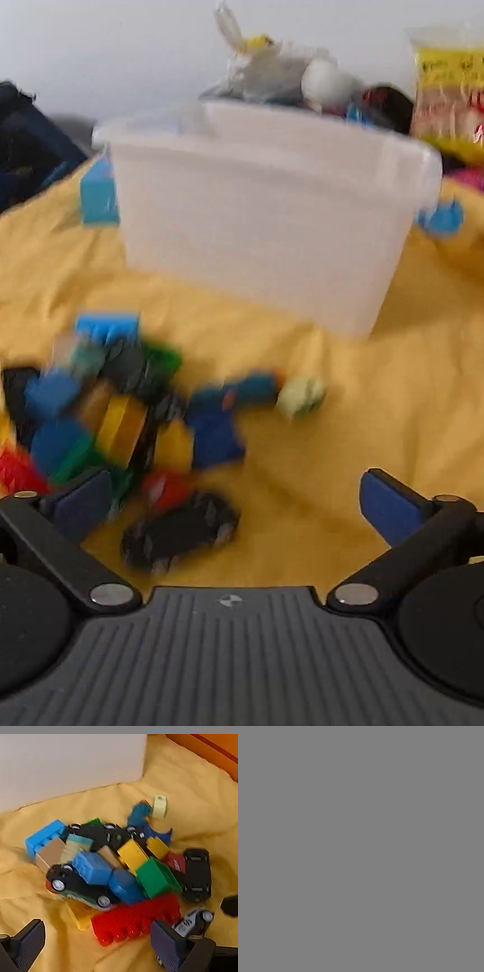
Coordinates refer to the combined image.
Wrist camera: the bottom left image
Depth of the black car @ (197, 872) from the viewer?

25.2 cm

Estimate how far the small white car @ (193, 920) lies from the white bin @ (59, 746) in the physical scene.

26.2 cm

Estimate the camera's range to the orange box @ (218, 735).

39.8 cm

